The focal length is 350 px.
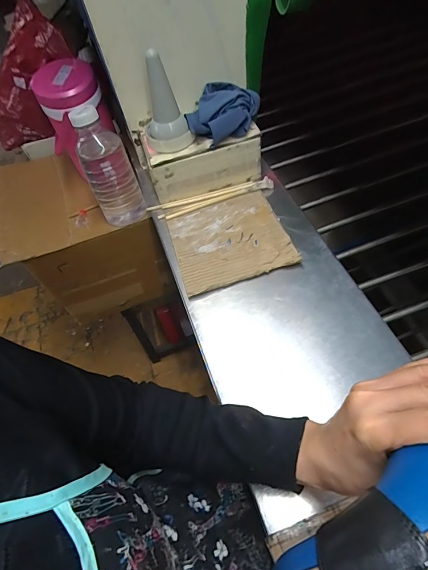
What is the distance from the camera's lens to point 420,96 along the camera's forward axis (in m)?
0.778

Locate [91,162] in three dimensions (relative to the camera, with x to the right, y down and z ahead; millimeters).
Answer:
(-224, -224, 641)

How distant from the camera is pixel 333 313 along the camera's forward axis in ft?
1.554

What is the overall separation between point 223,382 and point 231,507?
0.460ft

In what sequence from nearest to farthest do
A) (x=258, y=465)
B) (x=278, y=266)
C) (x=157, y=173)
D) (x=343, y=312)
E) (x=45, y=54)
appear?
1. (x=258, y=465)
2. (x=343, y=312)
3. (x=278, y=266)
4. (x=157, y=173)
5. (x=45, y=54)

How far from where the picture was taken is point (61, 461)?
0.200 m

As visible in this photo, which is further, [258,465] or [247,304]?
[247,304]

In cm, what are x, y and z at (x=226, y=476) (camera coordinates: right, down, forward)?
(1.1, 16.8, 30.6)

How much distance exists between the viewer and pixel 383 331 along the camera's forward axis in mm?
448

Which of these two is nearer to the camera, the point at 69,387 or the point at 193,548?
the point at 69,387

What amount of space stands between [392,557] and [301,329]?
1.026 feet

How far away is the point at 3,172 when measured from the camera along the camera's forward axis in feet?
3.043

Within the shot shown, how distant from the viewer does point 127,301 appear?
932 mm

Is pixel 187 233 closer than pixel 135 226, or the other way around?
pixel 187 233

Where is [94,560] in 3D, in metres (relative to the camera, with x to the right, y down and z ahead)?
(-0.061, 0.139, 0.177)

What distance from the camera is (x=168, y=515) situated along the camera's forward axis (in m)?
0.352

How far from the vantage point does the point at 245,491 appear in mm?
411

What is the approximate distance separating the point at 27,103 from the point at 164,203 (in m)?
0.511

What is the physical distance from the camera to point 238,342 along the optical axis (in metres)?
0.468

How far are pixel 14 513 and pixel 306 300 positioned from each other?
403 millimetres

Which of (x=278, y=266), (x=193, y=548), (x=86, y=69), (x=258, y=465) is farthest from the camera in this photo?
(x=86, y=69)

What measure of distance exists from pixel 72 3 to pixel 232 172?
84.5 cm

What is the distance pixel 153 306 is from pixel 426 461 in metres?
0.896
